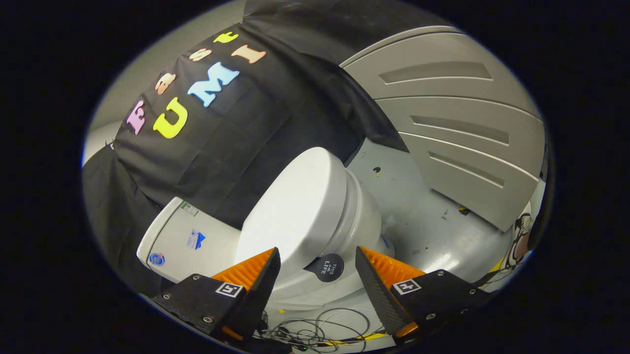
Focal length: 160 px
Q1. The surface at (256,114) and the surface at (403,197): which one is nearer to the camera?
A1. the surface at (403,197)

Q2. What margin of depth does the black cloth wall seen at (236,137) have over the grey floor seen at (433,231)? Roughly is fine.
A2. 20in

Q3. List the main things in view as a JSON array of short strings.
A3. ["white toilet", "black cloth", "colourful letters", "grey slotted panels", "gripper fingers", "cables", "floor"]

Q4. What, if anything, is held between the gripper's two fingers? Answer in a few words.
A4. Nothing clearly held

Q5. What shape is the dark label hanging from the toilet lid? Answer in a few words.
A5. Round

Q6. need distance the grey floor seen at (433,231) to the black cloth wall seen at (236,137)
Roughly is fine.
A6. 43in

